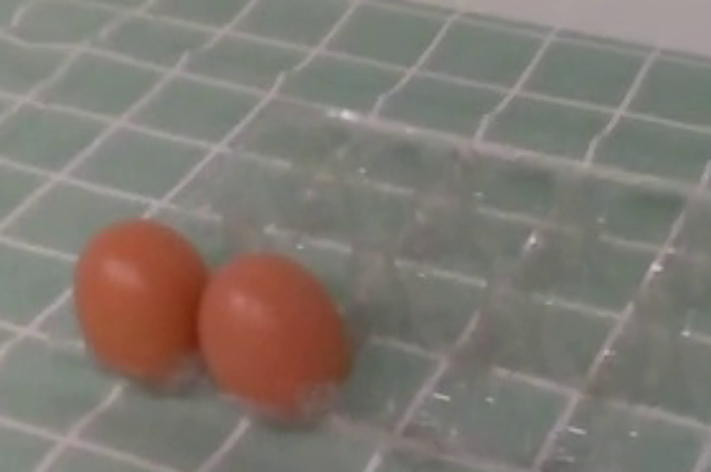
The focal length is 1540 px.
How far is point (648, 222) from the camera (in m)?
0.569
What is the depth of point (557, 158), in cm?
60.3
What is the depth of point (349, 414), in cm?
49.7
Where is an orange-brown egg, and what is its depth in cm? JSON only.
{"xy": [138, 272], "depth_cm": 47.5}
